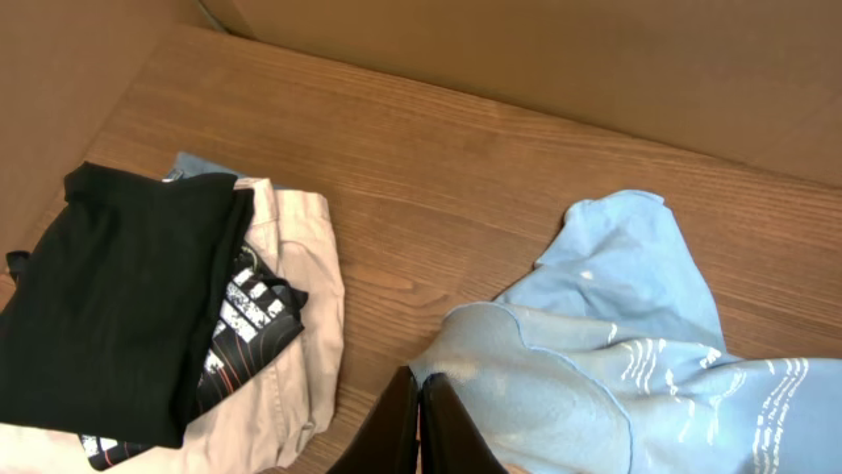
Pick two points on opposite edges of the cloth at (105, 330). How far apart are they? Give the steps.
Physical span ≈ 20.9 cm
Endpoints: (75, 431), (152, 180)
Apparent span = √((152 − 75)² + (431 − 180)²) = 263 px
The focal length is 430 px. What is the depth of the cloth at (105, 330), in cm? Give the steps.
Depth = focal length × physical span ÷ apparent span = 430 × 20.9 ÷ 263 = 34.2 cm
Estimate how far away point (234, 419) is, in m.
0.363
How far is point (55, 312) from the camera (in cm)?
32.5
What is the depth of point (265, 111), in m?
0.561
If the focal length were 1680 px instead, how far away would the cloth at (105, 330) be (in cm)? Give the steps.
Depth = focal length × physical span ÷ apparent span = 1680 × 20.9 ÷ 263 = 133.5 cm
